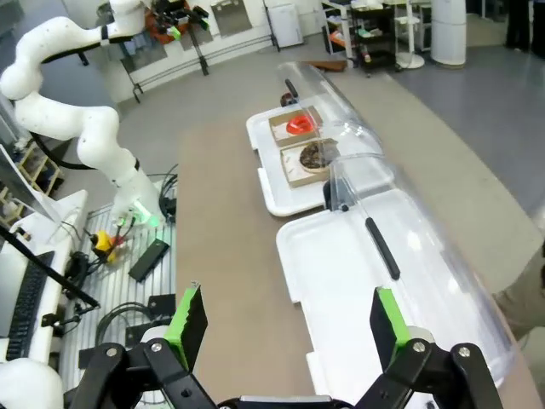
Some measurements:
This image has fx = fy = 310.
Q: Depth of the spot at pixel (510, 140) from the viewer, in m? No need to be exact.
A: That's 1.67 meters.
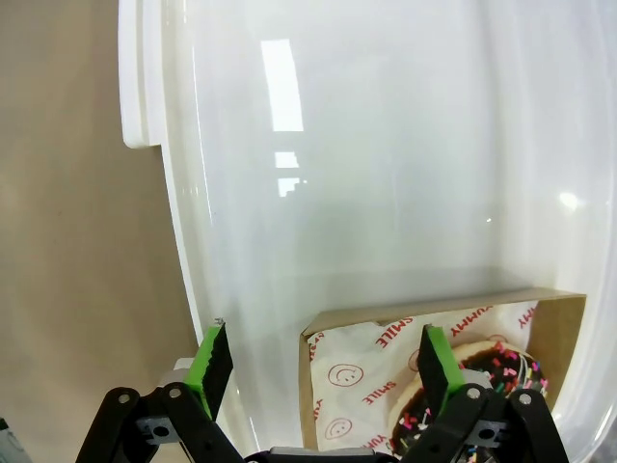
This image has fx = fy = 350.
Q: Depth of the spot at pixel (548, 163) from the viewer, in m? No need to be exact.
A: That's 0.15 meters.
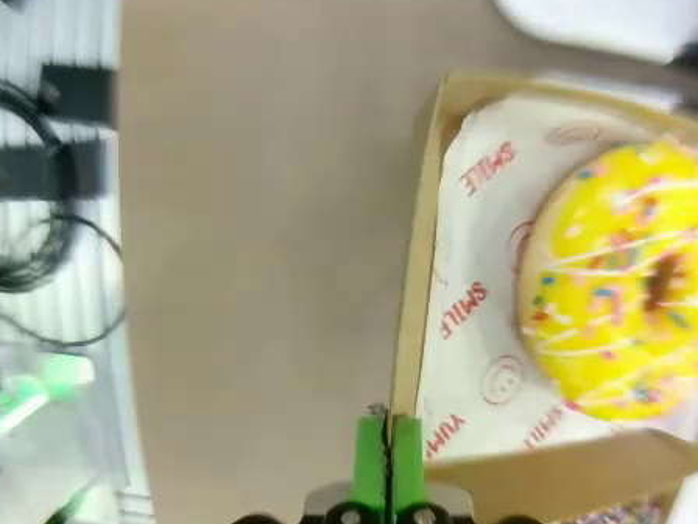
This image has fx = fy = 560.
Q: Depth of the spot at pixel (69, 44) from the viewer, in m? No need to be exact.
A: That's 0.49 meters.
